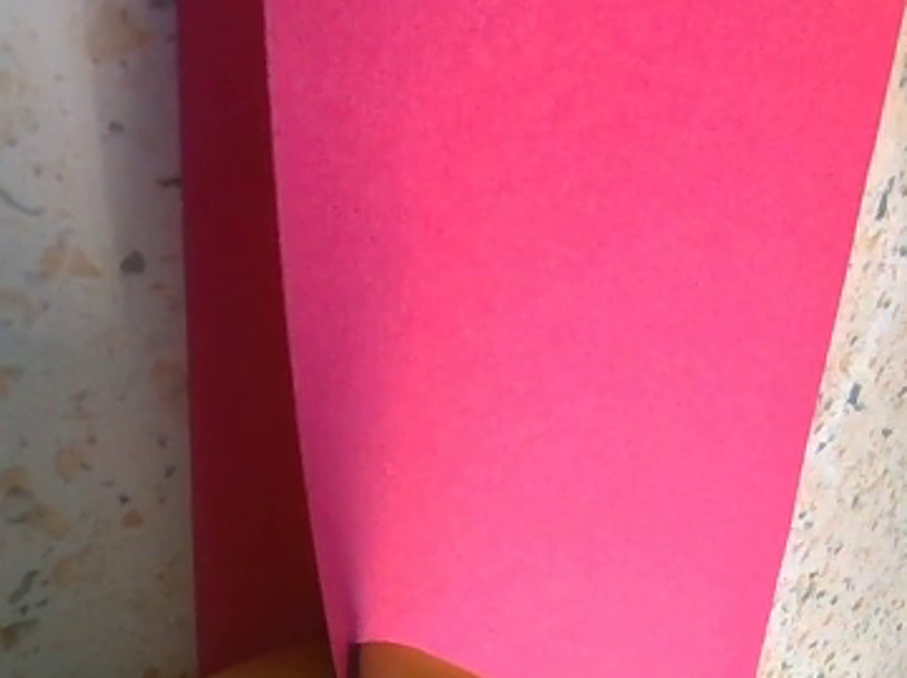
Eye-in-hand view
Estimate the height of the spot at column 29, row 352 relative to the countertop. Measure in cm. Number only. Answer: 0.0
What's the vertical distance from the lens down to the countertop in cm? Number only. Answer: 5.9
